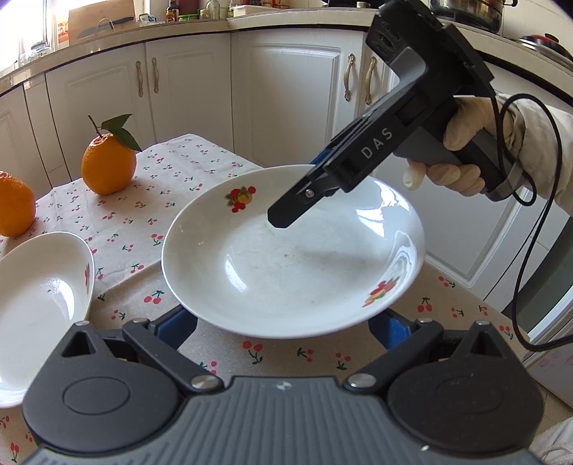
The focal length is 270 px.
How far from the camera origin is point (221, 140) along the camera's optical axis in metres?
1.154

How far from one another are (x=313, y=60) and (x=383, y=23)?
69.1 centimetres

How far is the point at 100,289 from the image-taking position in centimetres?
18.9

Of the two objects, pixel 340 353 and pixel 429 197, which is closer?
pixel 340 353

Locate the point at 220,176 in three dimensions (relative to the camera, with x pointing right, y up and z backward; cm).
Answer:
(-8.5, 8.4, -34.0)

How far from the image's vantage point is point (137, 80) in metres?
0.730

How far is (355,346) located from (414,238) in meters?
0.082

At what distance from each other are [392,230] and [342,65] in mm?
675

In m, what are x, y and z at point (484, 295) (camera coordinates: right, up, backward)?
(0.602, -0.168, -0.624)

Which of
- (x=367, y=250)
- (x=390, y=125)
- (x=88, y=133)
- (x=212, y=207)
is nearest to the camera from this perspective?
(x=390, y=125)

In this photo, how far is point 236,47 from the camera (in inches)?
34.42

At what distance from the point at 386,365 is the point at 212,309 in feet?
0.310

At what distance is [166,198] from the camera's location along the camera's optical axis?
299mm

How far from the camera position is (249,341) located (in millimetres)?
169

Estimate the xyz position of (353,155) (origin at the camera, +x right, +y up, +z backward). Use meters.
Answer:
(0.036, 0.044, -0.129)

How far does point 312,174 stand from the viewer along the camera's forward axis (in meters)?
0.154

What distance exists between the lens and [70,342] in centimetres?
6.4

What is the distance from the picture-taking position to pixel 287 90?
827 mm

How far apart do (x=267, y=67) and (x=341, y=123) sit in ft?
1.243

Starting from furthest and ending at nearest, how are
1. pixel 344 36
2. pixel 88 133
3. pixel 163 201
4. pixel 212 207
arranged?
pixel 88 133 > pixel 344 36 > pixel 163 201 > pixel 212 207

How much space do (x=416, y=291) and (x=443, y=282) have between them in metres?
0.034

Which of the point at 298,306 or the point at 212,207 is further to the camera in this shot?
the point at 212,207

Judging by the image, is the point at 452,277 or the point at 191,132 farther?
the point at 191,132
